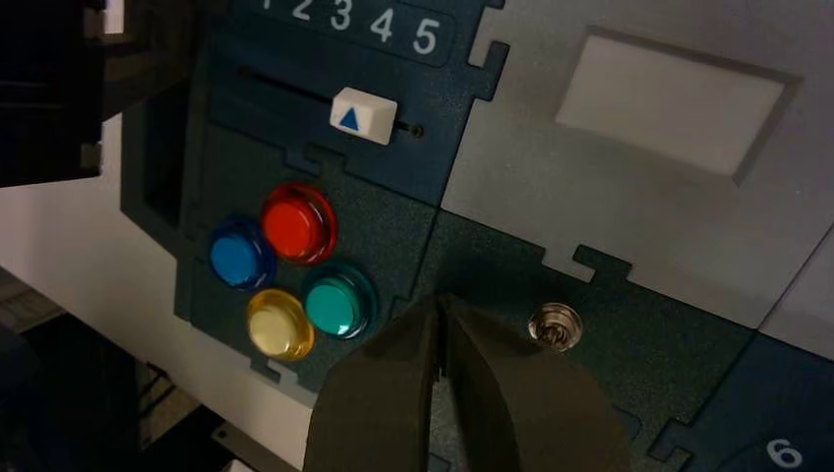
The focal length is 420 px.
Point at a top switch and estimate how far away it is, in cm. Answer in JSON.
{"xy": [556, 327], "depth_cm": 13.5}
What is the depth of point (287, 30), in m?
0.143
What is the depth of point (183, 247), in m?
0.187
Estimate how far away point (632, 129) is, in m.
0.116
